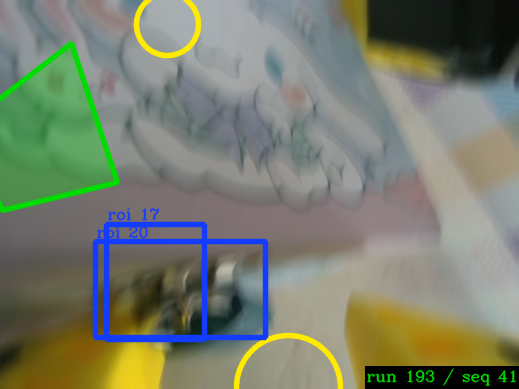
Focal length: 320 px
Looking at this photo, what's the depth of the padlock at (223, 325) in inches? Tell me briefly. About 3.3 inches.
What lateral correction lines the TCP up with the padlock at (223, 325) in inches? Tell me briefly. Maybe 0.4 inches to the left.
